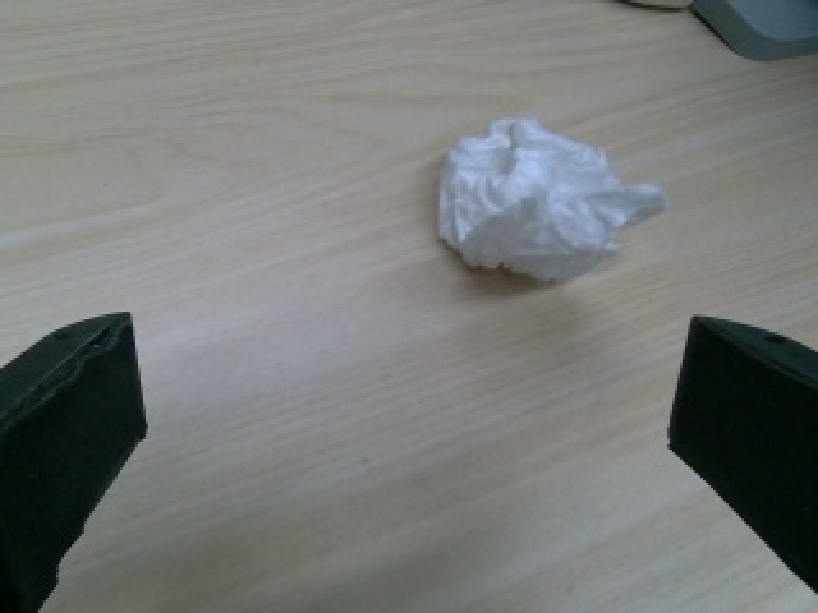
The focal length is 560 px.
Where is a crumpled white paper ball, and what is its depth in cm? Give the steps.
Position in the image: (538, 200)
Opposite edges: (444, 167), (617, 244)
Size in pixels = √((617 - 444)² + (244 - 167)²) = 189 px
True size ≈ 5.0 cm
Depth = focal length × true size / size in pixels = 560 × 5.0 / 189 = 14.8 cm
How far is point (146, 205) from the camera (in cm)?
15.7
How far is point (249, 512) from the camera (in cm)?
11.9
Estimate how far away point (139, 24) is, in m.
0.196
